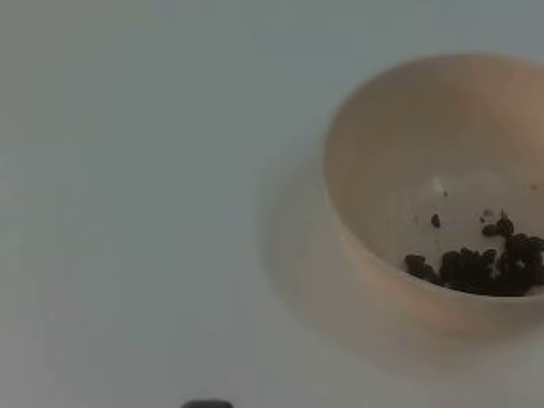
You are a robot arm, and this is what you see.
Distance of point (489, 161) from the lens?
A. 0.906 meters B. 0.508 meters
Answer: B. 0.508 meters
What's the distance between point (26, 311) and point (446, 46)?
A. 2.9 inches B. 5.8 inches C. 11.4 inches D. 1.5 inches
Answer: C. 11.4 inches
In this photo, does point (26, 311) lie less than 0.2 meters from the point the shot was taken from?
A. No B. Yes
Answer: A. No
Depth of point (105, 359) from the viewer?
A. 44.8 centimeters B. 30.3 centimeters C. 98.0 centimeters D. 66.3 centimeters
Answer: A. 44.8 centimeters
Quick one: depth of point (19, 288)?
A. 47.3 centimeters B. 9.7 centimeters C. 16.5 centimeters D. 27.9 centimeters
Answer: A. 47.3 centimeters
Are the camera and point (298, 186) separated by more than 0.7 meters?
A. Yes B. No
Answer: B. No
